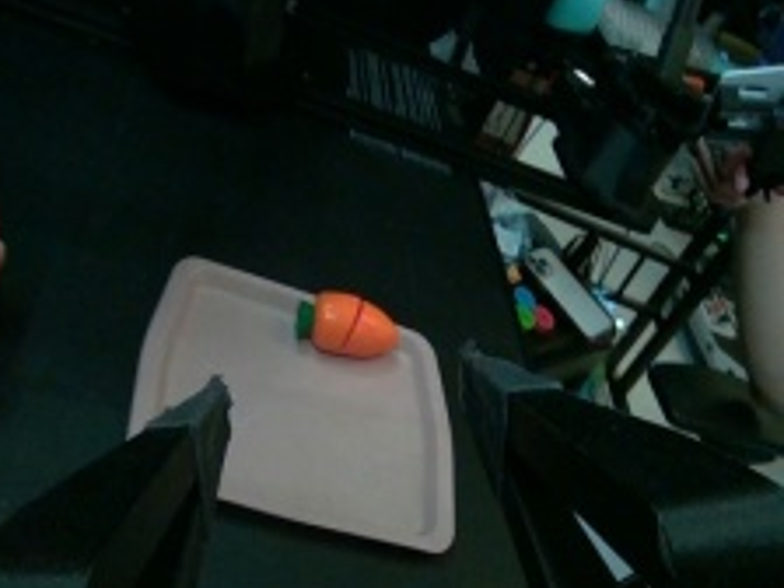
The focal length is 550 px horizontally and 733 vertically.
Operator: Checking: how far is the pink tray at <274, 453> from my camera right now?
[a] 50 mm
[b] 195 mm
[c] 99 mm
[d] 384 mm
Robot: [d] 384 mm
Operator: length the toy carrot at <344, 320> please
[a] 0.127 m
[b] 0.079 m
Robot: [b] 0.079 m
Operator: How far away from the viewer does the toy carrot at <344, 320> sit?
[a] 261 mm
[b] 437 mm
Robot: [b] 437 mm
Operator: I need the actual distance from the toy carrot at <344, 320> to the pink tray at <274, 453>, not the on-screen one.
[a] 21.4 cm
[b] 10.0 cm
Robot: [b] 10.0 cm
